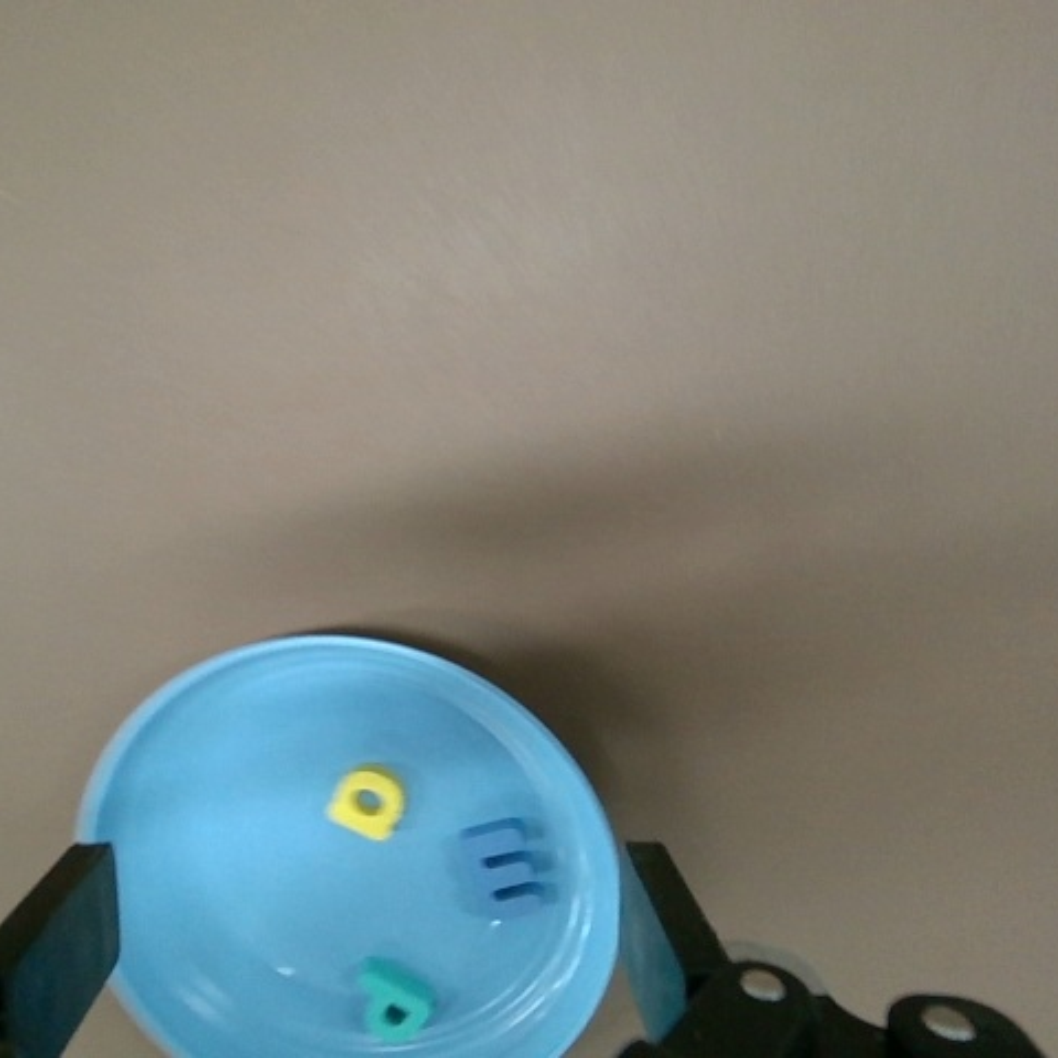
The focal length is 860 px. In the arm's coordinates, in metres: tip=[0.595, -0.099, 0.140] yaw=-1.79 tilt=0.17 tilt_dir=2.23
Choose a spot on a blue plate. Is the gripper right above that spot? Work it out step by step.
Blue plate: pixel (283, 931)
Where the gripper would land: (441, 622)
Gap right in the image ≈ -0.063 m
Gap up in the image ≈ -0.125 m
Image right, in the arm's axes = (cos(yaw), sin(yaw)) = (cos(-1.79), sin(-1.79)) = (-0.217, -0.976)
Image up, in the arm's axes = (-sin(yaw), cos(yaw)) = (0.976, -0.217)
Move = gap right × image right + gap up × image up = -0.063 × (-0.217, -0.976) + (-0.125) × (0.976, -0.217) = (-0.108, 0.089) m
New position = tip + move = (0.595, -0.099) + (-0.108, 0.089) = (0.487, -0.010) m
Distance to move = √((-0.108)² + 0.089²) = 0.140 m
Lined up (within 0.02 m)? 0.140 ≥ 0.02, so no
